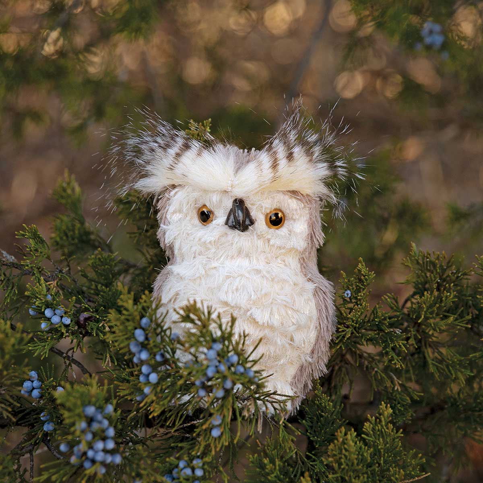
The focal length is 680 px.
What's the camera depth reading for the owl figurine? Report lengths in cm.
34.5 cm.

What's the owl figurine's width? Report lengths in cm.
10.3 cm.

What's the overall length of the owl figurine? Report lengths in cm.
16.5 cm.

